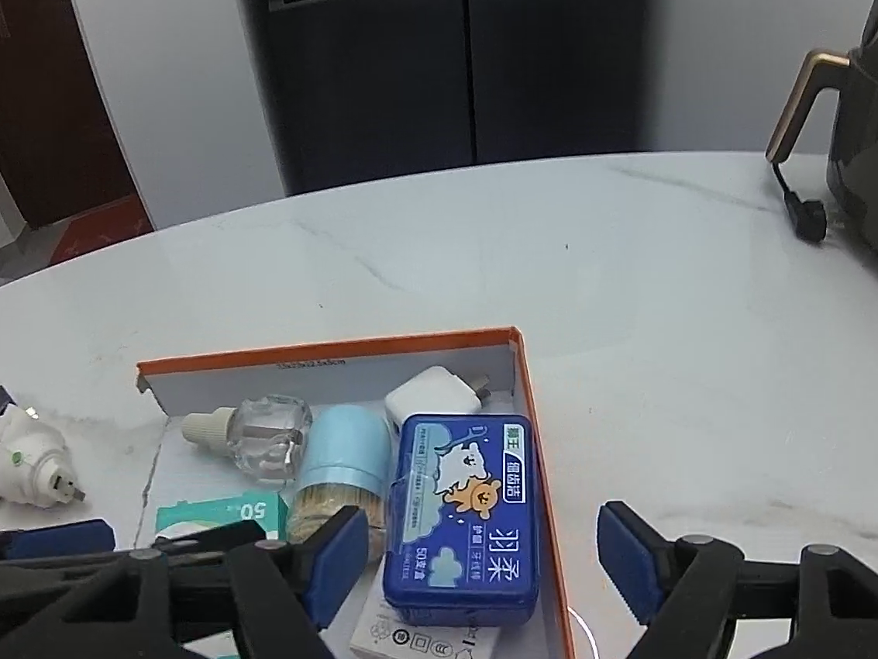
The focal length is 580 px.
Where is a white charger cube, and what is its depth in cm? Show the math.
Position in the image: (435, 396)
Endpoints: (385, 403), (470, 387)
Size in pixels = sqrt((470 - 385)**2 + (403 - 387)**2) = 86 px
Real size ~ 4.6 cm
Distance from the camera = focal length * real size / size in pixels = 580 * 4.6 / 86 = 31.0 cm
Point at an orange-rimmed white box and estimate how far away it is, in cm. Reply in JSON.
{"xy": [331, 347], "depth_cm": 30.9}
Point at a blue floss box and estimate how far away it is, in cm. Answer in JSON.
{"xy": [466, 516], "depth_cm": 22.4}
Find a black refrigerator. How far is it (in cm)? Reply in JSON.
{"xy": [447, 5], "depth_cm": 102.1}
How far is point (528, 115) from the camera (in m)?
1.254
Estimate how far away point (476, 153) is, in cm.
130.5
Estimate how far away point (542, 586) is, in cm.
24.2
